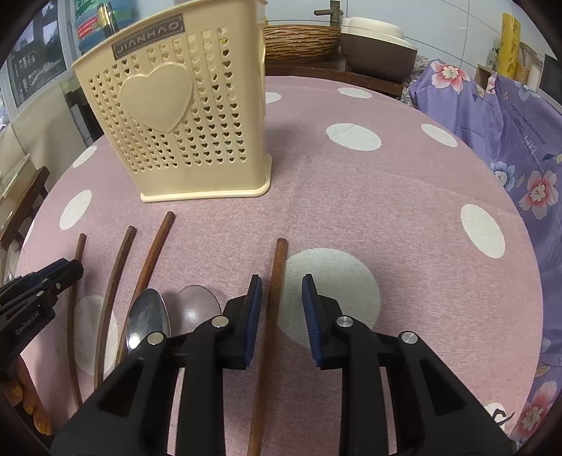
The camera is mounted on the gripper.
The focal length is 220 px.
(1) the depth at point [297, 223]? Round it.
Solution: It's roughly 16 cm from the lens.
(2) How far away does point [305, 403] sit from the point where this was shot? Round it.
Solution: Depth: 9 cm.
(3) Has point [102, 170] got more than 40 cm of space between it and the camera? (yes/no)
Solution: No.
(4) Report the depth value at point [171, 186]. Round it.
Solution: Around 17 cm.
